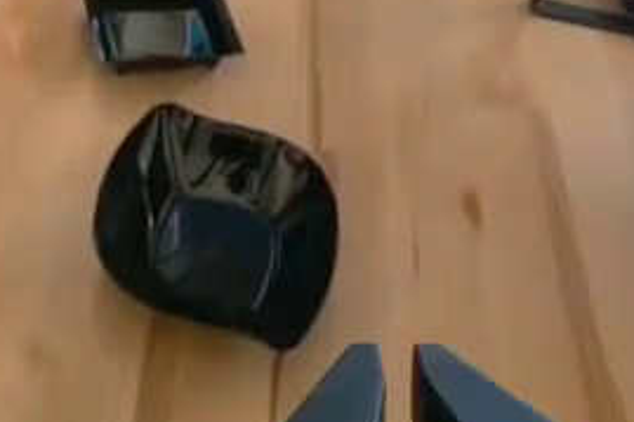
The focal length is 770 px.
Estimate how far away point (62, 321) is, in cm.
26.0
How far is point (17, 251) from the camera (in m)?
0.271
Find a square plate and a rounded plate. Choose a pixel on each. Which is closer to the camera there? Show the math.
Square plate: pixel (156, 17), depth ≈ 34.3 cm
Rounded plate: pixel (218, 222), depth ≈ 28.4 cm
Depths: 28.4 < 34.3
Answer: rounded plate
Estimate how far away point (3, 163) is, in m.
0.290
